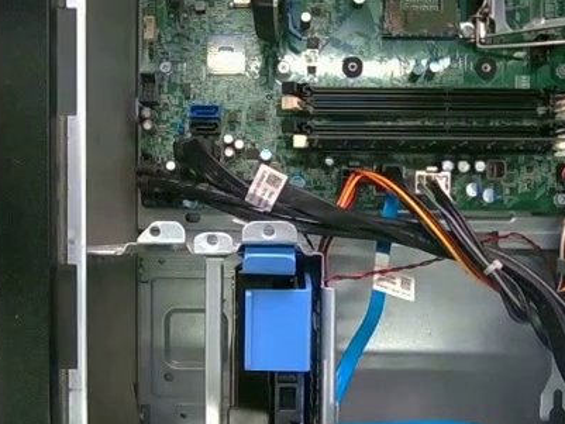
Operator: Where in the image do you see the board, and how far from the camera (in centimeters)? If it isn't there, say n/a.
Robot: (388, 34), 32 centimeters
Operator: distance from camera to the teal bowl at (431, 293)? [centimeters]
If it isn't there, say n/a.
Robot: n/a
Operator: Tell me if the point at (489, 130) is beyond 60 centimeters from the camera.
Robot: no
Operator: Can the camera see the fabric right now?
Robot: no
